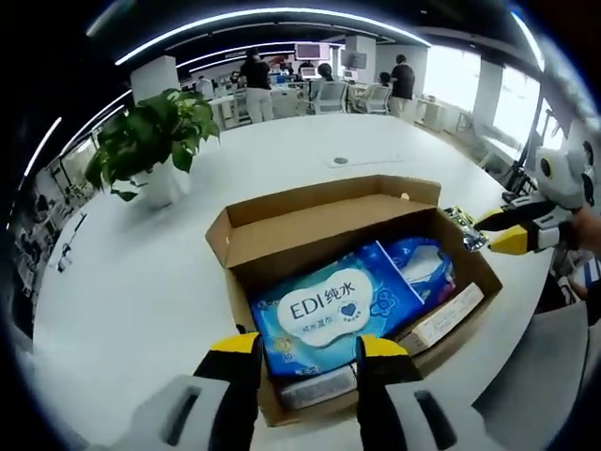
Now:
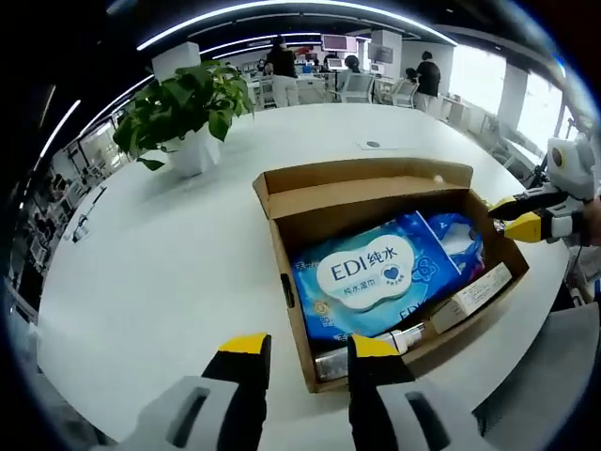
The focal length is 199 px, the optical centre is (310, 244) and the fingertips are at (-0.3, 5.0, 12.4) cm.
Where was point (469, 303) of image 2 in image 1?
[430, 335]
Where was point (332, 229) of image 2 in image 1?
[290, 268]
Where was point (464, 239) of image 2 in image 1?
[432, 260]
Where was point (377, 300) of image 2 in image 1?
[334, 336]
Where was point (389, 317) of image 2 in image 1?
[347, 351]
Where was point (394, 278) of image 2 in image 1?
[351, 314]
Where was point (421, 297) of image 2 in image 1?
[379, 332]
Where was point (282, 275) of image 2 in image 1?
[237, 326]
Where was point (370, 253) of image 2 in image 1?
[327, 290]
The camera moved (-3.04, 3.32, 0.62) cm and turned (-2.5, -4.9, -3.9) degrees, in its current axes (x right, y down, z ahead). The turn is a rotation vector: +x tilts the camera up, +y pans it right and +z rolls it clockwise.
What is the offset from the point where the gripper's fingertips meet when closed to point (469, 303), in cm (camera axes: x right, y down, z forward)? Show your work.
In image 1: (430, 335)
Lens distortion: too large to triangulate
Estimated depth ≈ 14.2 cm
Right of the camera ≈ 15.6 cm
Down from the camera ≈ 5.9 cm
From the fingertips = (right, down, depth) - fingertips = (15.6, 5.9, 14.2) - (-0.3, 5.0, 12.4) = (15.9, 0.9, 1.8) cm
Between the fingers? no
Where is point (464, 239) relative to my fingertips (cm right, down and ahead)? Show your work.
In image 1: (432, 260)
Lens distortion: too large to triangulate
Estimated depth ≈ 20.7 cm
Right of the camera ≈ 20.7 cm
Down from the camera ≈ -0.7 cm
From the fingertips = (right, down, depth) - fingertips = (20.7, -0.7, 20.7) - (-0.3, 5.0, 12.4) = (21.0, -5.7, 8.3) cm
Between the fingers? no
